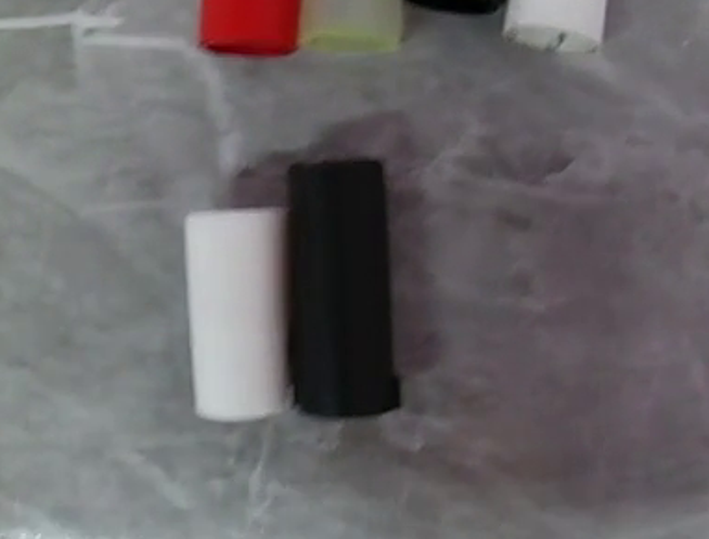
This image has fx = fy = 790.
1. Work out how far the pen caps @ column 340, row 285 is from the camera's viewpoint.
4.5 inches or so.
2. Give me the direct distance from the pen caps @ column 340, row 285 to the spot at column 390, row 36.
They're about 1.5 inches apart.
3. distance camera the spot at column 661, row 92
Close to 4.6 inches.
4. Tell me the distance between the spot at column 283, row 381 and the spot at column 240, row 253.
That's roughly 0.8 inches.
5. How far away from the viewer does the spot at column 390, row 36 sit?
It's 4.5 inches away.
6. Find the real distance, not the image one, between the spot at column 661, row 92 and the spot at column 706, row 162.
Looks like 0.5 inches.
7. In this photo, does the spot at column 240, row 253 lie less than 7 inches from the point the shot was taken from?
Yes
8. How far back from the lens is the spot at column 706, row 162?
4.7 inches or so.
